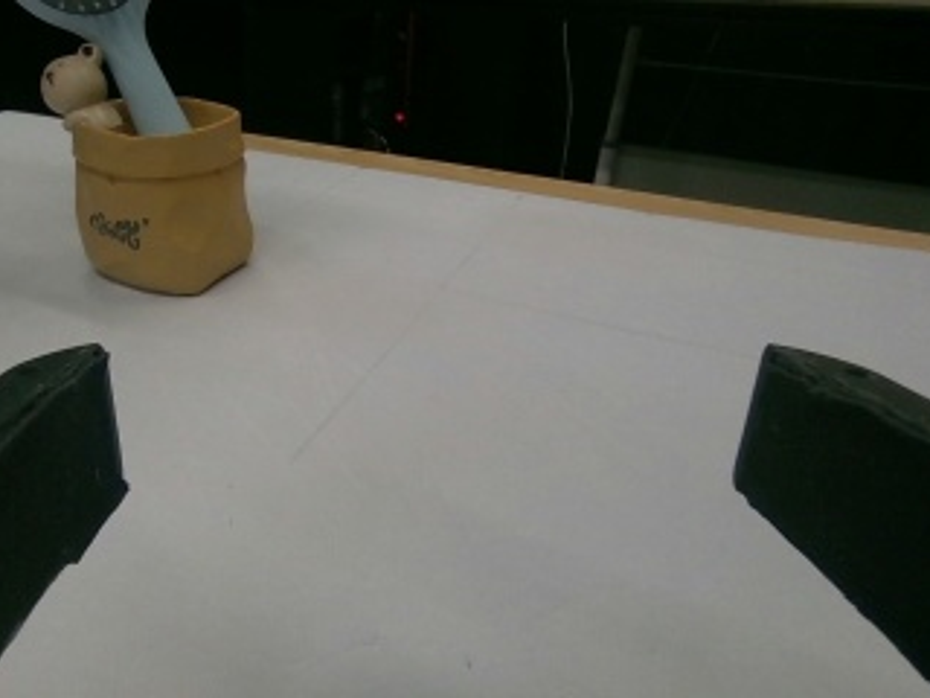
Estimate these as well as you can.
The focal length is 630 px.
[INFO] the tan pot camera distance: 0.279 m
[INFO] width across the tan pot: 0.079 m
